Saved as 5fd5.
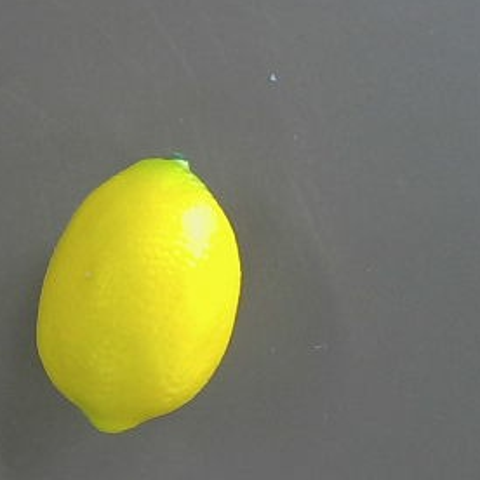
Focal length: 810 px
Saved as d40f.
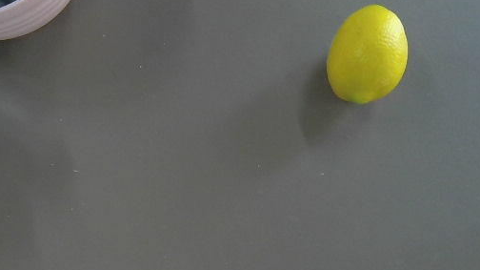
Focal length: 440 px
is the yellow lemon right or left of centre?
right
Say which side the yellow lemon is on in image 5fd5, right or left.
left
